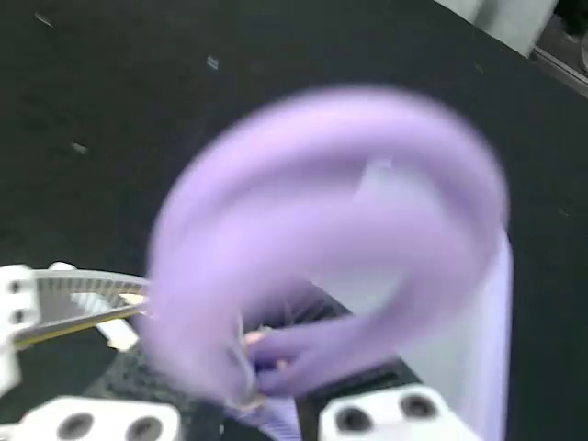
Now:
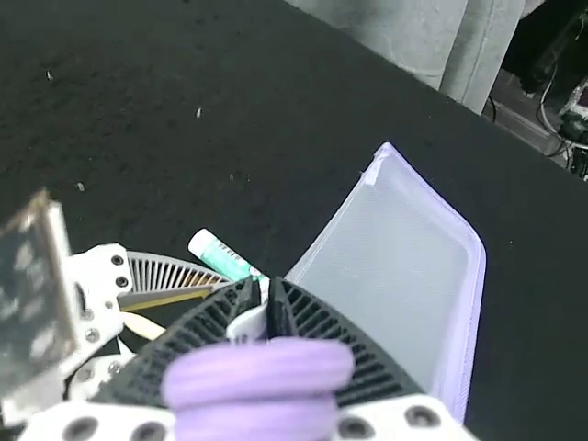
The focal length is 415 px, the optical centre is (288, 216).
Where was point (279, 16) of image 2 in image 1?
out of view
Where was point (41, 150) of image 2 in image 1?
[37, 110]
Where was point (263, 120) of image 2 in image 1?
[285, 74]
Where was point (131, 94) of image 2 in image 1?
[135, 43]
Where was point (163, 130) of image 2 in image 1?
[172, 85]
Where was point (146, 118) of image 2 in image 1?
[152, 71]
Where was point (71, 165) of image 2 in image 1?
[70, 128]
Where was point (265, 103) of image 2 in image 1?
[288, 53]
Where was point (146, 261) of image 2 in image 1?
moved
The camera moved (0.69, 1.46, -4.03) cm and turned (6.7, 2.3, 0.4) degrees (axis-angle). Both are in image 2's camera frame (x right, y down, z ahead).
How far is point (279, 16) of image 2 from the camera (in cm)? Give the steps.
Same point in image 1: out of view, so can't triangulate
Depth: about 45.0 cm
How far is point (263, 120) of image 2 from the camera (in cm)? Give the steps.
Same point in image 1: (285, 74)
Lens distortion: small
Without the rotation = (285, 74) rotated by (-6.7, -2.3, -0.4) degrees = (268, 126)
Disparity in y = 126 - 120 = 6 px, too small to triangulate
Depth: about 38.6 cm
